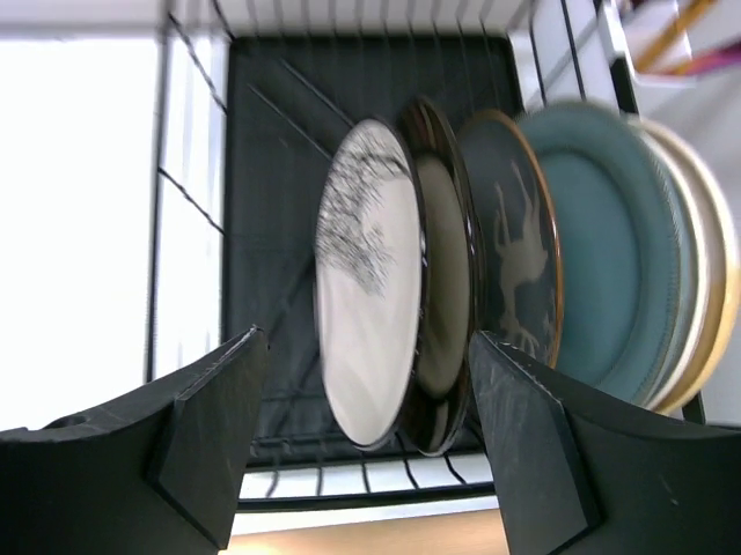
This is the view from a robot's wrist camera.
Prompt: From the camera's point of view, does the dish rack @ [547, 51] need to move closer or farther to get to the teal plate @ [610, 191]?
A) farther
B) closer
Response: B) closer

Prompt: The dark branch motif: which way does the dish rack @ [547, 51] have to move to get there, right or left?
A) right
B) left
Response: B) left

Prompt: For a robot that picked up the teal plate @ [610, 191], which way would it carry it to reach the dark branch motif, left or right in the frame?
A) left
B) right
Response: A) left

